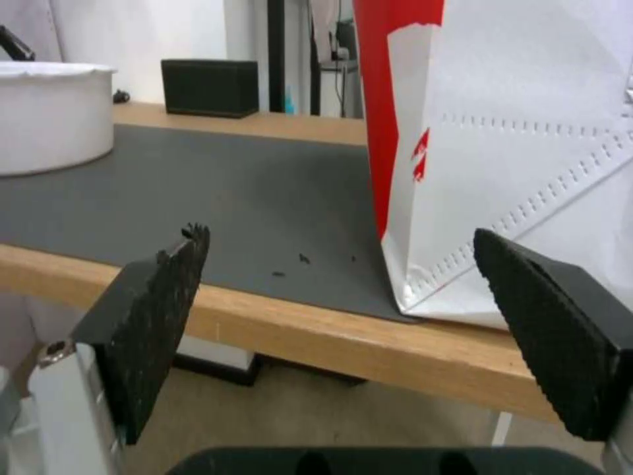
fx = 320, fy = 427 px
distance from pixel 350,263 to the bag located at 527,132 is roughly 15 centimetres
In this image, the depth of pixel 204,173 is roughly 44 centimetres.
Between pixel 89,355 and pixel 215,79, the distance is 76 centimetres.
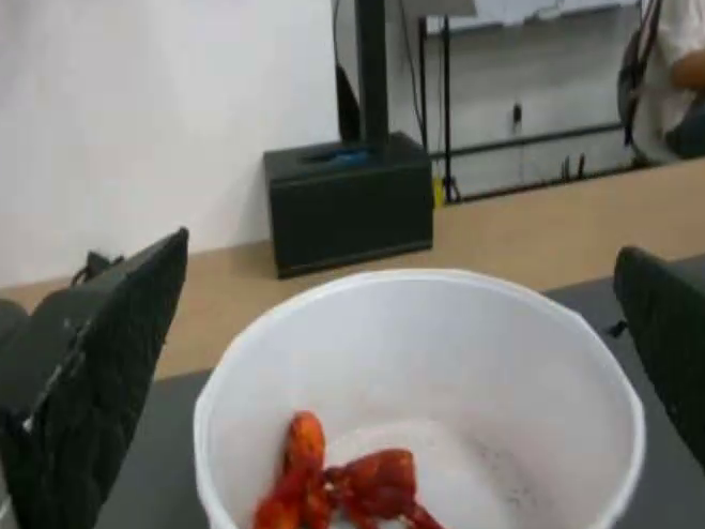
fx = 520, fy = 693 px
distance from pixel 578,149 to the bowl located at 419,427 is roughly 318 centimetres
In this image, the depth of pixel 280,237 is roughly 62 centimetres.
Between pixel 280,237 and pixel 118,160, the distance is 25 centimetres.
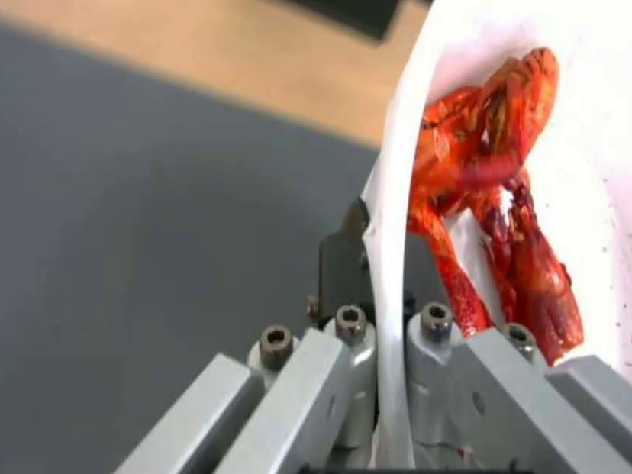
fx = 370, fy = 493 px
distance from pixel 59,343 to pixel 104,240 is roughly 6 centimetres
In this image, the depth of pixel 291,227 is roughly 34 centimetres.
Between pixel 120,163 and pixel 591,233, the distance is 34 centimetres.
